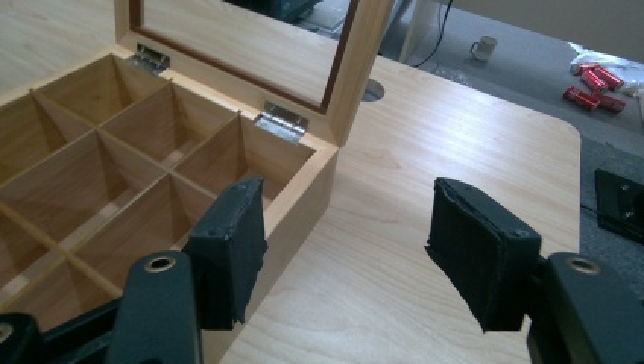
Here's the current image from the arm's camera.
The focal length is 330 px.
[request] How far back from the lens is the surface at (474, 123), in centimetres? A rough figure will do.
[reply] roughly 38 cm
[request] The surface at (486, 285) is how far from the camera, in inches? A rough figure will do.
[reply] roughly 3 in
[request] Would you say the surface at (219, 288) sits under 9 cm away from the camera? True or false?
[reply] true
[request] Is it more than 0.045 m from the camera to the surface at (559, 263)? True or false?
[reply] true
